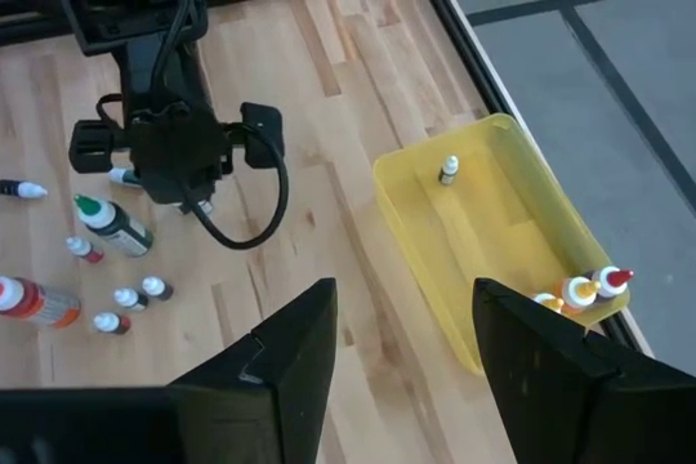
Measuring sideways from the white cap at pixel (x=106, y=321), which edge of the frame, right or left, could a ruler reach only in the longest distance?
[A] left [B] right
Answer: B
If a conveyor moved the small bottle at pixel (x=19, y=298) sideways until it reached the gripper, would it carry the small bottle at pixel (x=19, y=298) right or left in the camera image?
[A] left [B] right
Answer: B
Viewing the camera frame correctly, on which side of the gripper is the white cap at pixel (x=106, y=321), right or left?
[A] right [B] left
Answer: B
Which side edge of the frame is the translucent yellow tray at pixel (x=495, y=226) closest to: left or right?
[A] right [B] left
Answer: A
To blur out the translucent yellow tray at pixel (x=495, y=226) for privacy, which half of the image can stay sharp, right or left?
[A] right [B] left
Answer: B
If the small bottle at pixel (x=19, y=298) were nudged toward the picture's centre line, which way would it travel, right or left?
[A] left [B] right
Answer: B
